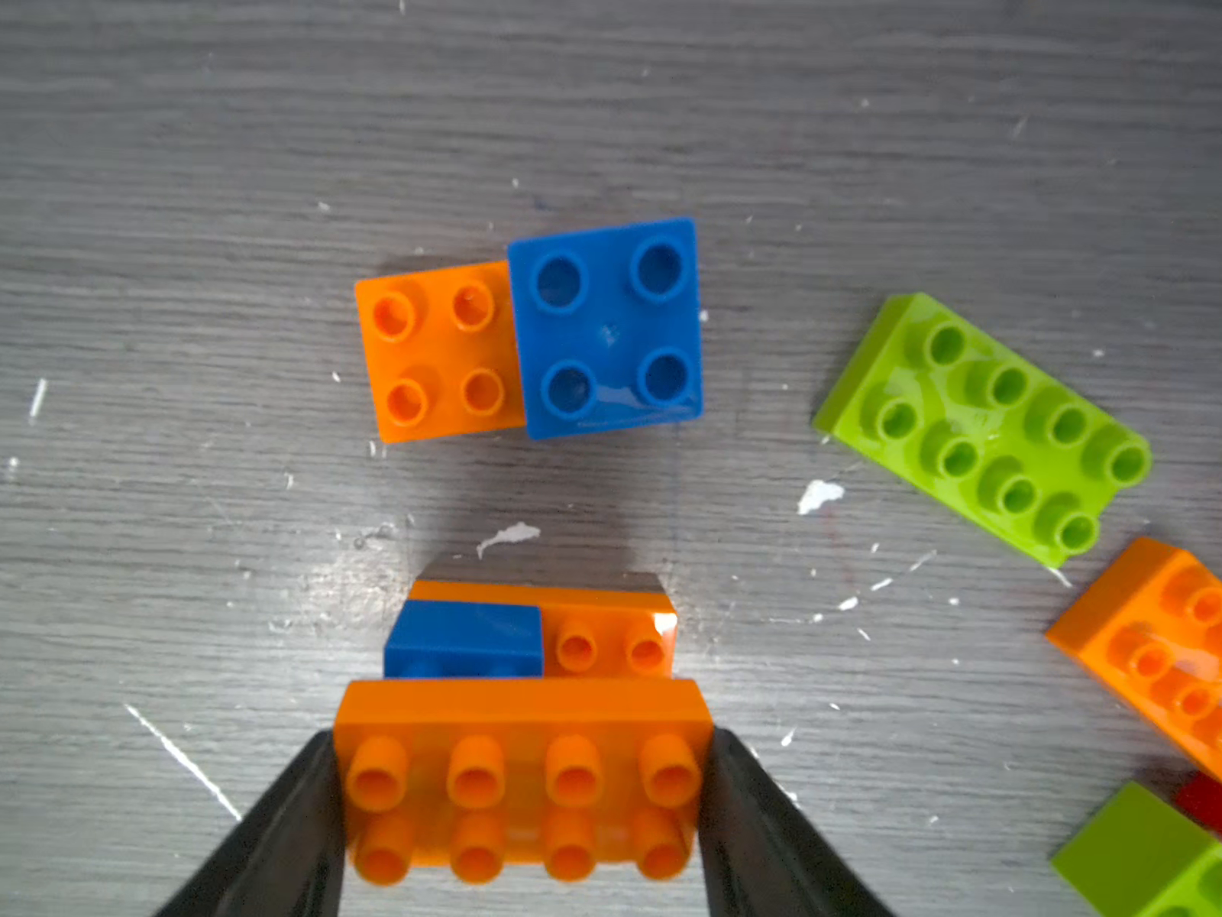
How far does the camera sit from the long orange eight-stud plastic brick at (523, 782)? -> 3.3 inches.
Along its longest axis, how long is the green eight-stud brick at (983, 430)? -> 2.5 inches.
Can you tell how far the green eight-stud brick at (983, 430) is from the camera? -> 4.2 inches.
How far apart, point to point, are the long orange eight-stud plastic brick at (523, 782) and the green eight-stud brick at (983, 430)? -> 4.4 inches.
